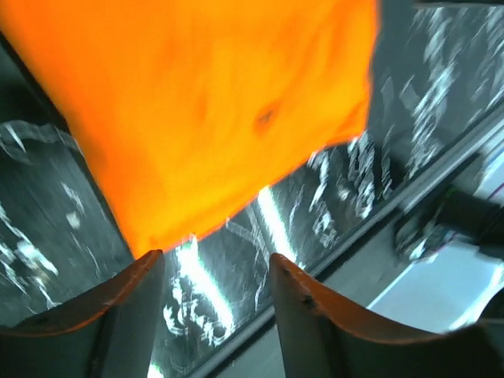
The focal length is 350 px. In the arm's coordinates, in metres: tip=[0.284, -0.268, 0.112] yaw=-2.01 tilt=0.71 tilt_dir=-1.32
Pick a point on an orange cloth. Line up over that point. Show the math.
Orange cloth: pixel (195, 100)
Where the gripper would land: (151, 204)
Gap right in the image ≈ 0.027 m
Gap up in the image ≈ 0.058 m
Image right, in the arm's axes = (cos(yaw), sin(yaw)) = (cos(-2.01), sin(-2.01)) = (-0.425, -0.905)
Image up, in the arm's axes = (-sin(yaw), cos(yaw)) = (0.905, -0.425)
Move = gap right × image right + gap up × image up = 0.027 × (-0.425, -0.905) + 0.058 × (0.905, -0.425) = (0.041, -0.049) m
Goal = tip + move = (0.284, -0.268) + (0.041, -0.049) = (0.325, -0.317) m
Length of the move = √(0.041² + (-0.049)²) = 0.064 m
Lined up before moving (within 0.02 m)? 0.064 ≥ 0.02, so no
